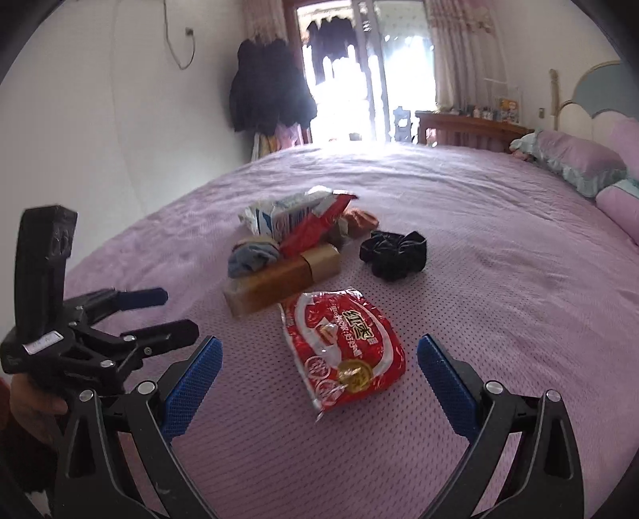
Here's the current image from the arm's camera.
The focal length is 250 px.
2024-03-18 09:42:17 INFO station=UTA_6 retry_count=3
Find the depth of the red snack packet near column 342, row 347.
15.2 centimeters.
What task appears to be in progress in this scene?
Grippers appear to be about to pick up or sort small items lying on a bed.
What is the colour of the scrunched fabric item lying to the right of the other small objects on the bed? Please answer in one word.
Black
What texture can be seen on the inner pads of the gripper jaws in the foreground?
The pads have a fine, raised, dotted texture.
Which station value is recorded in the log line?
UTA_6
